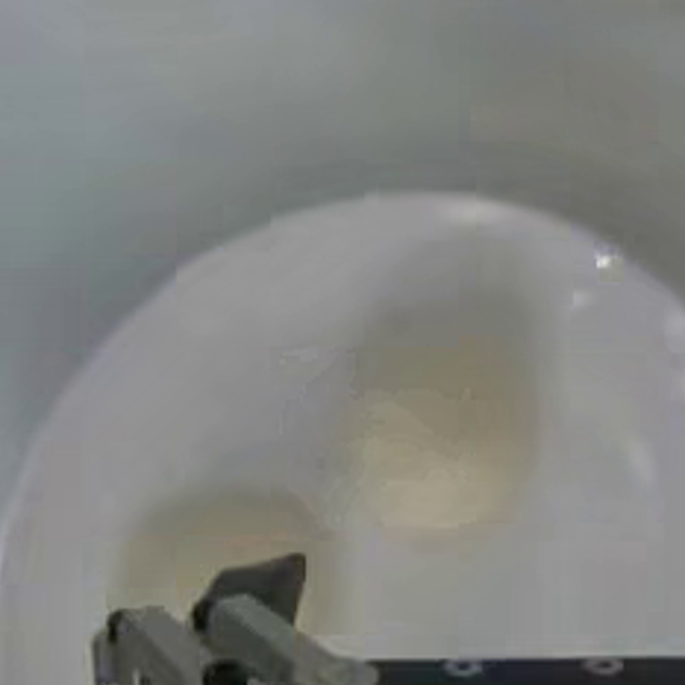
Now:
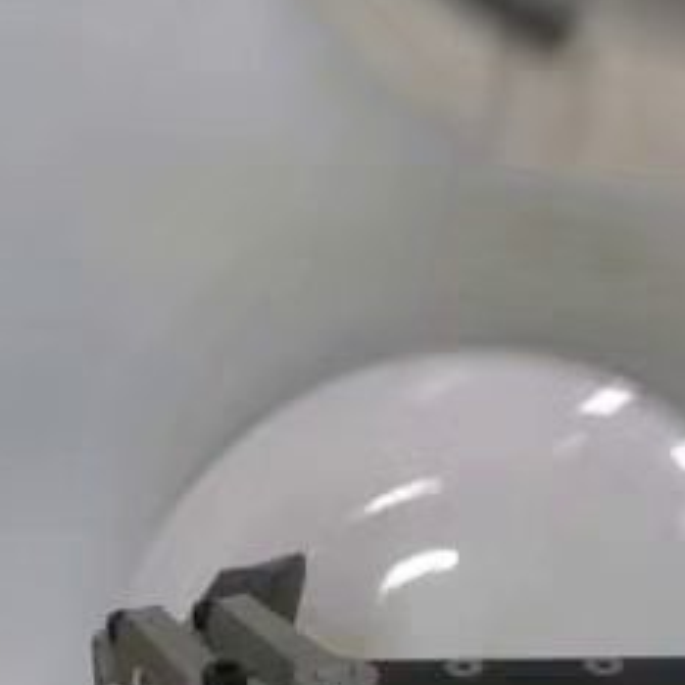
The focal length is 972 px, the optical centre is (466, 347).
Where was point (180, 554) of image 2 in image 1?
[119, 382]
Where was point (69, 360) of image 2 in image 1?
[13, 148]
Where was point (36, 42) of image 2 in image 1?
out of view
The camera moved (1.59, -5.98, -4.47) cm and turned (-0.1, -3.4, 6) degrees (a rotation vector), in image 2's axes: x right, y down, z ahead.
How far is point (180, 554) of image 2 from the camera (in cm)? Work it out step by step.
Same point in image 1: (119, 382)
Lens distortion: small
Corrected for the turn = (119, 382) rotated by (0.1, 3.4, -6) degrees = (188, 412)
Disparity in y = 412 − 554 = -142 px
Pixels from centre = 412 − 347 = 65 px
Depth = (focal length × move down − pixels from centre × move ahead) / disparity = (972 × (-5.98) − 65 × (-4.47)) / (-142) = (-5812.56 − (-290.55)) / (-142) = -5522.01 / (-142) = 38.9 cm
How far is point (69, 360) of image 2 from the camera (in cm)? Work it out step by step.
Same point in image 1: (13, 148)
Lens distortion: small
Corrected for the turn = (13, 148) rotated by (0.1, 3.4, -6) degrees = (63, 196)
Disparity in y = 196 − 360 = -164 px
Pixels from centre = 196 − 347 = -151 px
Depth = (focal length × move down − pixels from centre × move ahead) / disparity = (972 × (-5.98) − (-151) × (-4.47)) / (-164) = (-5812.56 − 674.97) / (-164) = -6487.53 / (-164) = 39.6 cm
